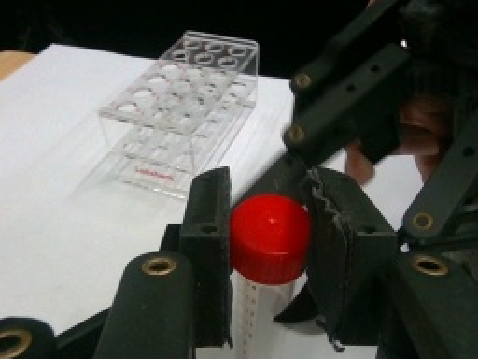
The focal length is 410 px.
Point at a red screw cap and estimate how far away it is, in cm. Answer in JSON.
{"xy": [271, 221], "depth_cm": 8.8}
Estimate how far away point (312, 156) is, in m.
0.152
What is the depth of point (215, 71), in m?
0.365
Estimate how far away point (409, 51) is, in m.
0.142
